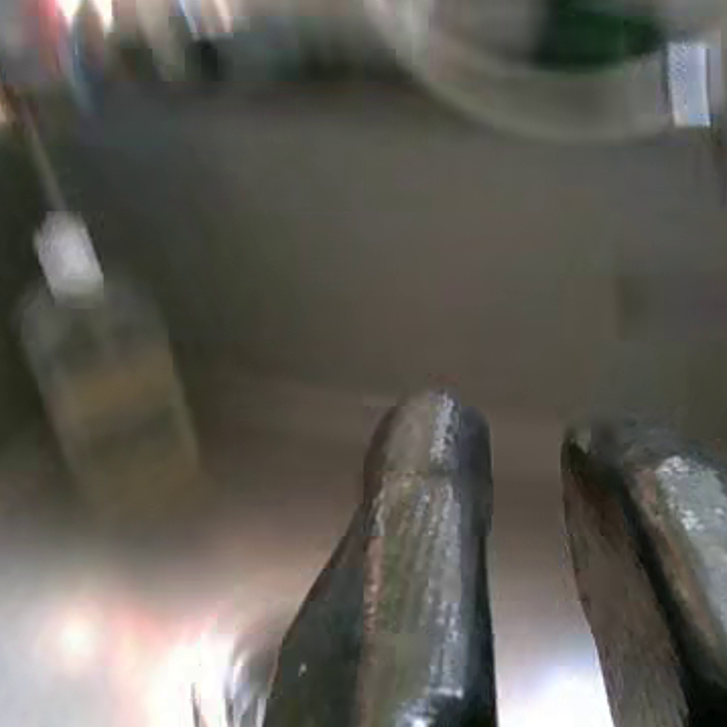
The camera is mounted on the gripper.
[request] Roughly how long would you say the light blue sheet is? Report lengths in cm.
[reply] not in this picture
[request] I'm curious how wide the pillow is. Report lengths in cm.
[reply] can't see any pillow
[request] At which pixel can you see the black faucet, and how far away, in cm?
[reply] not visible
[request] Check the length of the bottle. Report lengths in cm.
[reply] 19.5cm
